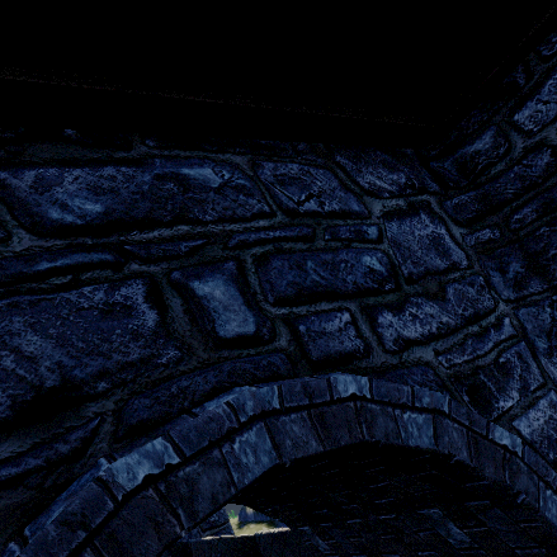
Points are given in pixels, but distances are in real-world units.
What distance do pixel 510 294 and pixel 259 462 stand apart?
2.54 m

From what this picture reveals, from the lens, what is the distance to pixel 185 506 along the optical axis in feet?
3.82

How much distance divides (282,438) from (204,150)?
1592mm

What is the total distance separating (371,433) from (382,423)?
0.09 m

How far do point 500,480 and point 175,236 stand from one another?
1.87 m

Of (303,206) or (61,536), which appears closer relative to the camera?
(61,536)

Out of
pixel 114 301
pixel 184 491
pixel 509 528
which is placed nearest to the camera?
pixel 184 491

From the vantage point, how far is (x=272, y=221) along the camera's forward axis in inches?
87.9

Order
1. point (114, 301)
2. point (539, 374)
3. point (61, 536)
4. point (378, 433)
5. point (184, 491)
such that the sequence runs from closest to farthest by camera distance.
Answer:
1. point (61, 536)
2. point (184, 491)
3. point (114, 301)
4. point (378, 433)
5. point (539, 374)

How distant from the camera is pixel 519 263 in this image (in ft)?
10.9

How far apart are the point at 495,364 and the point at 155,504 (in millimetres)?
2198

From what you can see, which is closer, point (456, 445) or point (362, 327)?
point (456, 445)

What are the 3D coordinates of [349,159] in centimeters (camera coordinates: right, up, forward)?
(50, 85, 303)

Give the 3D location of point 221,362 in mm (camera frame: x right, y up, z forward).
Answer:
(-233, -339, 1604)

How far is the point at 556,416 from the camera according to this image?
2571 mm

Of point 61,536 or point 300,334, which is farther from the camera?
point 300,334

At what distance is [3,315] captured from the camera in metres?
1.29

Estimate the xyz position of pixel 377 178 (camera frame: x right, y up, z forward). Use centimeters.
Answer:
(71, 72, 308)

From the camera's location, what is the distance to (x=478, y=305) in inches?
111

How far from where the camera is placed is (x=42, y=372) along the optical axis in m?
1.25

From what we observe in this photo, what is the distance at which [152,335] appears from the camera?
152cm

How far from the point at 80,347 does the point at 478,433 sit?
1843 mm

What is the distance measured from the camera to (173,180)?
203 cm
